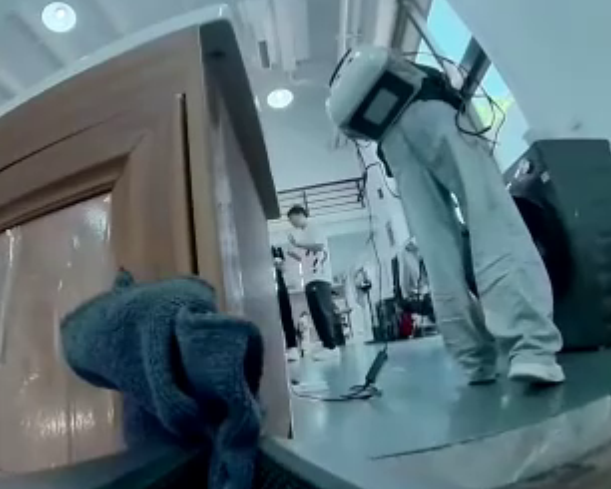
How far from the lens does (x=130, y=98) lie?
0.185 meters

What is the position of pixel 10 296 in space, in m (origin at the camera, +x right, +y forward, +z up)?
(-0.205, 0.148, -0.029)

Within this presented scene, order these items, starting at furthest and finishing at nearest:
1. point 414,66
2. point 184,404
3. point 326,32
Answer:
point 326,32 → point 414,66 → point 184,404

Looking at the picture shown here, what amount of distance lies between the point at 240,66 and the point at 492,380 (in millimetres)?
1136

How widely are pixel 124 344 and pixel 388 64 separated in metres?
1.124

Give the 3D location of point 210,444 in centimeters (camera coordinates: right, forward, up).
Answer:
(-2.7, 7.7, -6.1)

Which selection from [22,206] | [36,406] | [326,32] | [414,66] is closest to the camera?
[36,406]

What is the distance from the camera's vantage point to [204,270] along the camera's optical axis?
14.4 cm

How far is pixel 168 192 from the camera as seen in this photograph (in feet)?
0.517

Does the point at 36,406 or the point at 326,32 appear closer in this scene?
the point at 36,406

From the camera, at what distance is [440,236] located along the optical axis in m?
1.075

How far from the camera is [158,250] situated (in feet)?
0.483

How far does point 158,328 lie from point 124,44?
25.0 cm

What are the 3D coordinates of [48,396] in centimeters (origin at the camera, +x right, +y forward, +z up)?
(-16.0, 13.1, -9.3)

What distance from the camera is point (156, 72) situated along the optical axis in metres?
0.191

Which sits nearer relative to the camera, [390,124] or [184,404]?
[184,404]

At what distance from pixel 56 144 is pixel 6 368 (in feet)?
0.561

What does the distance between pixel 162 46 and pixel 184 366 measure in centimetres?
23.8

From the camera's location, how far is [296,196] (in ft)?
22.715

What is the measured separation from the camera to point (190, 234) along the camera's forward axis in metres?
0.152

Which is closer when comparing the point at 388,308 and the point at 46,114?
the point at 46,114

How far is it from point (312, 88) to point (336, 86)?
5945 millimetres

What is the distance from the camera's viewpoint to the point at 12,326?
0.143 m
